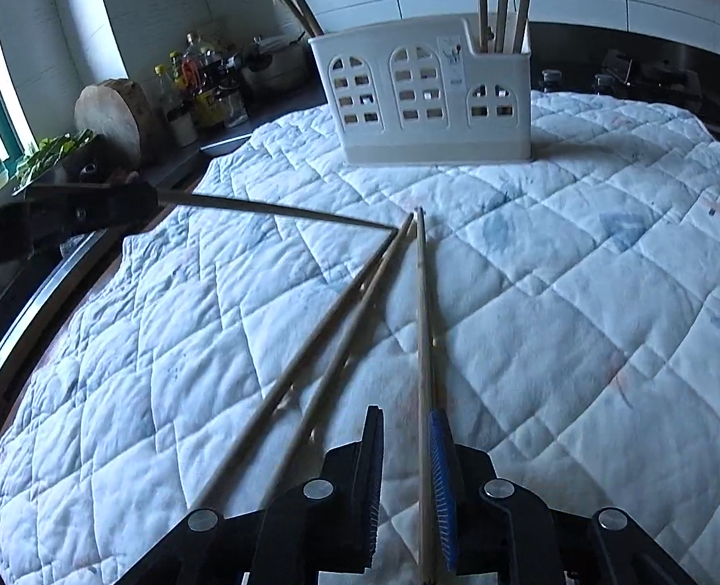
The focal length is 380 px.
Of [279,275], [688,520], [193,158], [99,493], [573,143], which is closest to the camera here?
[688,520]

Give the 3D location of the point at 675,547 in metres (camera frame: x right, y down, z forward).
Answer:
(0.118, 0.095, 0.078)

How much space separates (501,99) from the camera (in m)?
0.276

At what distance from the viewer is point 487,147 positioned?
1.017ft

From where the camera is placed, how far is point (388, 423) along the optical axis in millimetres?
159

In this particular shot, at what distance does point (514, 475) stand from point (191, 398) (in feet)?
0.583

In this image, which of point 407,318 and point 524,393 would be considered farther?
point 407,318

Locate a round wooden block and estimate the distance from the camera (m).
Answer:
[113, 118], 0.713 m

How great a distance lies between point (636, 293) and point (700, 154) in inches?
11.64

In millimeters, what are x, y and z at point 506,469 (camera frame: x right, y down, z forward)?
(58, 71, 130)

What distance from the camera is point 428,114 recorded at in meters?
0.307

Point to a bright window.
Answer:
[3, 40]

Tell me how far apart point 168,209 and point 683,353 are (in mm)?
577

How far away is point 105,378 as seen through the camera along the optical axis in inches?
9.43

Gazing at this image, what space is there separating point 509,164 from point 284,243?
21.0cm

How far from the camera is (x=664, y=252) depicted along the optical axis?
19.0 centimetres

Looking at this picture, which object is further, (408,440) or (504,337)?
(504,337)

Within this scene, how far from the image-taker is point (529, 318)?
18.2cm

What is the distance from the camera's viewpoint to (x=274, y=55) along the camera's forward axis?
88.9 cm
